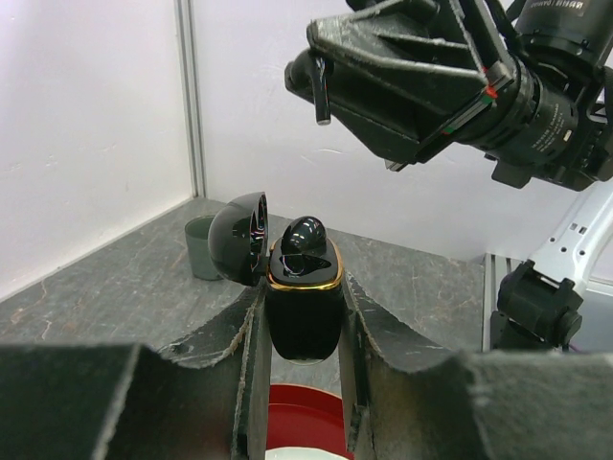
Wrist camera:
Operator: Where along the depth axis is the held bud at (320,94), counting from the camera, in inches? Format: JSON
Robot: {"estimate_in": 5.7}
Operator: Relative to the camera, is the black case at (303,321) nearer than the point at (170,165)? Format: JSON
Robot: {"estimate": true}
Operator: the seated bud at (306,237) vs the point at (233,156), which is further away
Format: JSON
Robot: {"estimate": "point at (233,156)"}
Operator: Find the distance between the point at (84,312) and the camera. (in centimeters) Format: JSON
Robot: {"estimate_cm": 56.7}
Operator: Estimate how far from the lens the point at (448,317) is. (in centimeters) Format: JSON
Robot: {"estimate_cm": 60.4}
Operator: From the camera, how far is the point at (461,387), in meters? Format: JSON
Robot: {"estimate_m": 0.034}
